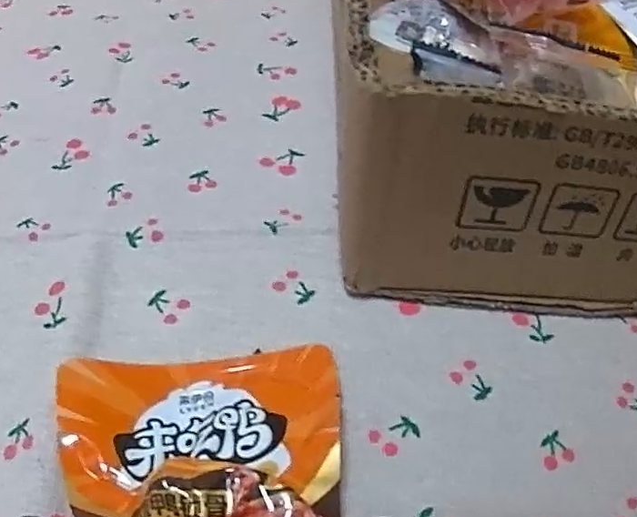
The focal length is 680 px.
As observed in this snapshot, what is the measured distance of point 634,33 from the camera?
0.877 feet

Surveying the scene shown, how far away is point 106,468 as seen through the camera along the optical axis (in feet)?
0.482

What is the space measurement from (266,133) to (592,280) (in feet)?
0.434

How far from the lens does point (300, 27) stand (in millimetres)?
318

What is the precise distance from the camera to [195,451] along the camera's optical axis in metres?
0.151

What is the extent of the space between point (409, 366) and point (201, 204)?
0.091m

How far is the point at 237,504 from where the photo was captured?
13.9cm

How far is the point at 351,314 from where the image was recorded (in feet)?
0.669

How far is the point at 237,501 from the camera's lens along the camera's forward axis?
0.140 metres

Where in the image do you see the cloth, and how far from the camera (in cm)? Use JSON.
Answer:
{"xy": [36, 123], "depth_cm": 26.0}

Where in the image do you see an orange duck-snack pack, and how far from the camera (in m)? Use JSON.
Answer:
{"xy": [200, 432], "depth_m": 0.155}

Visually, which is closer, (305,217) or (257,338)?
(257,338)

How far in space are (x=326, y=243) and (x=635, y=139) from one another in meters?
0.105

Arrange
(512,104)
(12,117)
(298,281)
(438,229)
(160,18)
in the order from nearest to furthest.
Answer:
1. (512,104)
2. (438,229)
3. (298,281)
4. (12,117)
5. (160,18)

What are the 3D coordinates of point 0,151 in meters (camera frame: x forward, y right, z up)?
(0.248, -0.124, 0.046)

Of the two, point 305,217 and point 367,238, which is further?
point 305,217

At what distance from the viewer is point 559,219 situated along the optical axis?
17.9 centimetres

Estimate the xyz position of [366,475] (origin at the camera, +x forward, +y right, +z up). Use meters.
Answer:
(0.169, 0.013, -0.055)

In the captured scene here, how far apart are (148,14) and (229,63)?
0.218ft
